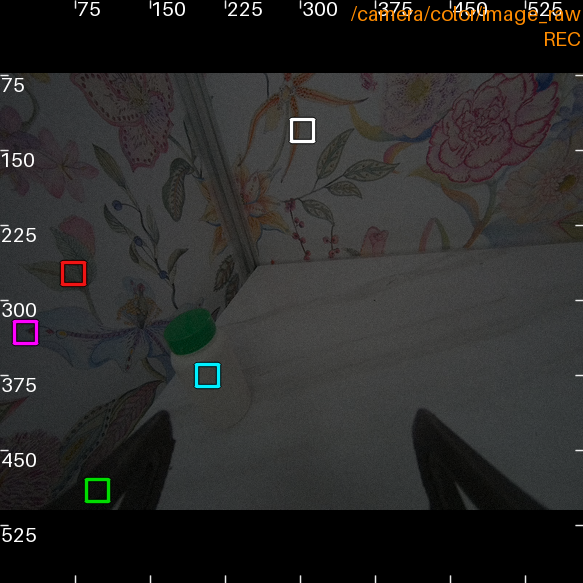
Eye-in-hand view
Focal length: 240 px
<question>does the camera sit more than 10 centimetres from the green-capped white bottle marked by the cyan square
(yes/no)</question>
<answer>yes</answer>
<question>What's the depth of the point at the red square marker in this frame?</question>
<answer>27.1 centimetres</answer>
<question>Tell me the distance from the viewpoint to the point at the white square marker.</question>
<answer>42.1 centimetres</answer>
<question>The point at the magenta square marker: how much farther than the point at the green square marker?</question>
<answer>17.3 centimetres</answer>
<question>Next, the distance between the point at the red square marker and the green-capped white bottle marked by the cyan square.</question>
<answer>19.9 centimetres</answer>
